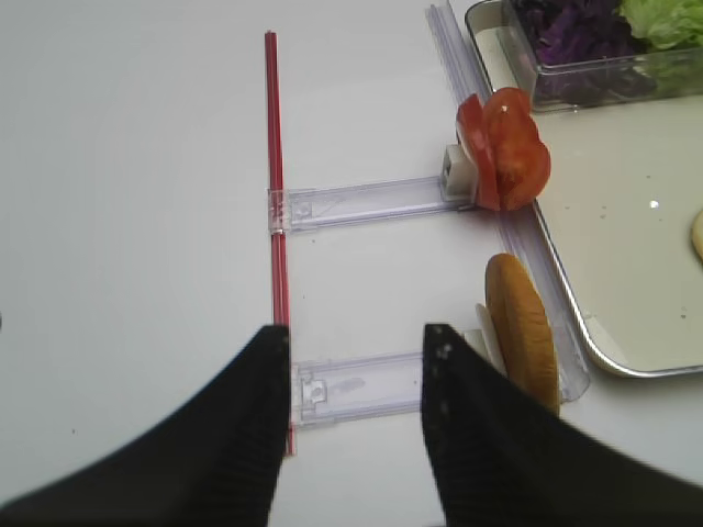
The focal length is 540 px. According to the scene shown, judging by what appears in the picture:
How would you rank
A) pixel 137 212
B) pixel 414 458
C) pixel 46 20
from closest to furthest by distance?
pixel 414 458 < pixel 137 212 < pixel 46 20

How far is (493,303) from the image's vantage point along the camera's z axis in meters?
0.297

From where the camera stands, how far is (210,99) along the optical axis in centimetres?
48.6

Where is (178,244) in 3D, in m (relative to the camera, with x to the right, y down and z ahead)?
(-0.130, 0.004, 0.401)

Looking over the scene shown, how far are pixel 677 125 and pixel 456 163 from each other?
20.2 centimetres

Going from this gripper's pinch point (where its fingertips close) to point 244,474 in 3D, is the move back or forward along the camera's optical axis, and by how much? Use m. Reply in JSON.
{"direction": "back", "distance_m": 0.045}

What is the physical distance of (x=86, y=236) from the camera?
0.410 meters

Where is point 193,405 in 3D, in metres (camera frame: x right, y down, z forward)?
(-0.024, 0.026, 0.083)

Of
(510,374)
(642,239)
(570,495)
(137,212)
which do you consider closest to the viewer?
(570,495)

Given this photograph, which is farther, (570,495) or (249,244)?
(249,244)

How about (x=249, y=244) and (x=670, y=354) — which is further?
(x=249, y=244)

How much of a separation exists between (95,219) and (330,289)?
0.196 m

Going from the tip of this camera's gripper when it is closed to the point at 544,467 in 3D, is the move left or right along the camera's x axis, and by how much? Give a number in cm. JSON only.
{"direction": "right", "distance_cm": 2.1}

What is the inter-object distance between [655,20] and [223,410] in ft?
1.649

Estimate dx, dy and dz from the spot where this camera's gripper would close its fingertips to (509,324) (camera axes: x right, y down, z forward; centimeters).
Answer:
(7.7, 1.5, 14.7)

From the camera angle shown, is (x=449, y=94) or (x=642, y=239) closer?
(x=642, y=239)

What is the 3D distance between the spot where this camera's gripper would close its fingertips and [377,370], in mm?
226

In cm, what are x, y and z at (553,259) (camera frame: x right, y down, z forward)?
(13.1, 1.4, 35.4)

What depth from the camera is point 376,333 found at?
354 mm

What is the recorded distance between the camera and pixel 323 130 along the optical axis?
456 mm

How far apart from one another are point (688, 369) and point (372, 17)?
411 mm

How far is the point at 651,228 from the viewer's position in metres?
0.384

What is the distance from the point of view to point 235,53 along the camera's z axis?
519 mm

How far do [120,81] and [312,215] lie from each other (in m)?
0.246

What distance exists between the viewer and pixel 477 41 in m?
0.506

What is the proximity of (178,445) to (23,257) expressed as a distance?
1.310ft

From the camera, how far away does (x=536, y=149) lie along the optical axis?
360 millimetres
